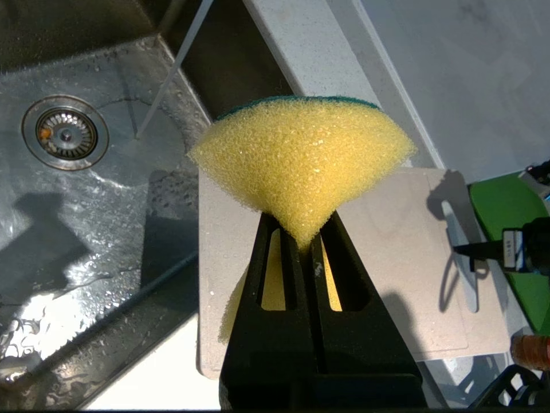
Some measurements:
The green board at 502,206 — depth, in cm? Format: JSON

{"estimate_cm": 66.2}

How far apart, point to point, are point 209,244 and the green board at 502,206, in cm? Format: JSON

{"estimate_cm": 59.2}

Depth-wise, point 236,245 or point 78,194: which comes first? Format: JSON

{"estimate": "point 236,245"}

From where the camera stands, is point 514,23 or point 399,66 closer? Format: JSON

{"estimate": "point 514,23"}

